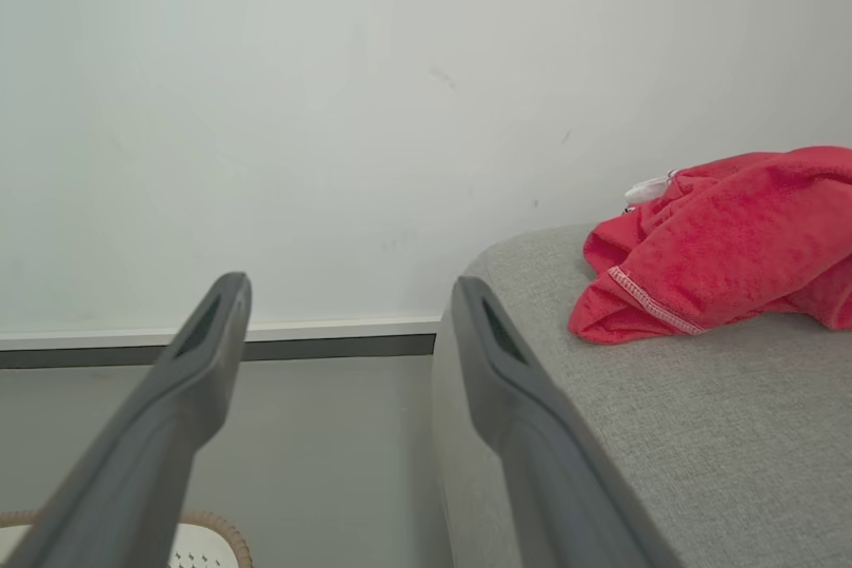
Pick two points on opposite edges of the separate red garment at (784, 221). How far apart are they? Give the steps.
Real span ≈ 8.6 cm
Endpoints: (781, 154), (790, 311)
Apparent span = sqrt((790 - 781)^2 + (311 - 154)^2) = 157 px
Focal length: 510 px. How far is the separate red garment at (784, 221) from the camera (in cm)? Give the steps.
Depth = focal length * real span / apparent span = 510 * 8.6 / 157 = 27.9 cm
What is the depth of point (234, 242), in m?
0.743
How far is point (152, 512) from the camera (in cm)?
6.6
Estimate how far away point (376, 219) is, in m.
0.722
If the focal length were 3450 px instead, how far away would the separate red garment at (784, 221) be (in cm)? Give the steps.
Depth = focal length * real span / apparent span = 3450 * 8.6 / 157 = 189.0 cm
